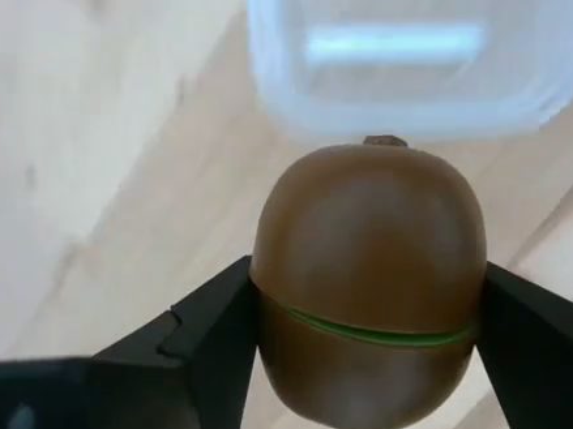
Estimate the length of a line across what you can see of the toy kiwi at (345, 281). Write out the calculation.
True size ≈ 4.8 cm
Endpoints: (250, 269), (478, 298)
Size in the image = √((478 − 250)² + (298 − 269)²) = 230 px
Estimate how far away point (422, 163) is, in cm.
8.7
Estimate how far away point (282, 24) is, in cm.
19.3
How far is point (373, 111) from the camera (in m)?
0.206
